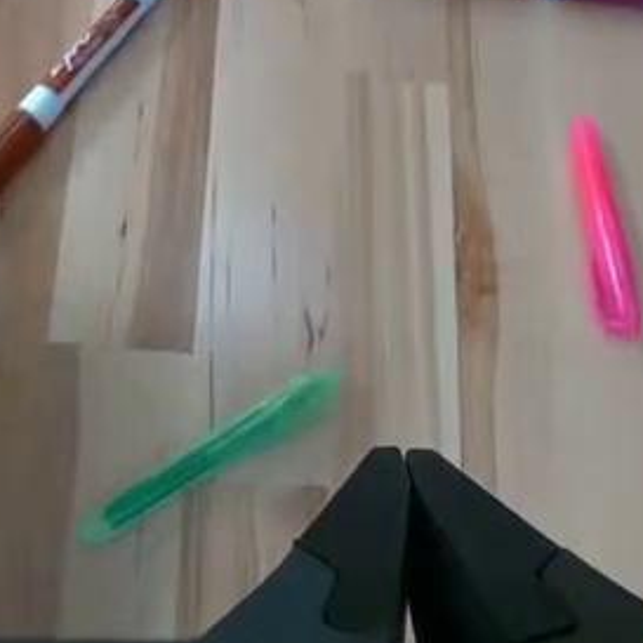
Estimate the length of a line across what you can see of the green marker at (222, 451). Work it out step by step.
Actual span ~ 9.0 cm
Opposite edges: (83, 538), (337, 381)
Apparent span = sqrt((337 - 83)**2 + (538 - 381)**2) = 299 px
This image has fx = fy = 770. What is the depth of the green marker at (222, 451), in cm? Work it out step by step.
Depth = focal length * actual span / apparent span = 770 * 9.0 / 299 = 23.2 cm
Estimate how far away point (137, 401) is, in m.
0.233
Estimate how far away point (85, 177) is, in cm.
25.0
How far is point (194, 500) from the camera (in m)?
0.228
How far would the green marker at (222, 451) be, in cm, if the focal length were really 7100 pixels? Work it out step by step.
Depth = focal length * actual span / apparent span = 7100 * 9.0 / 299 = 213.7 cm
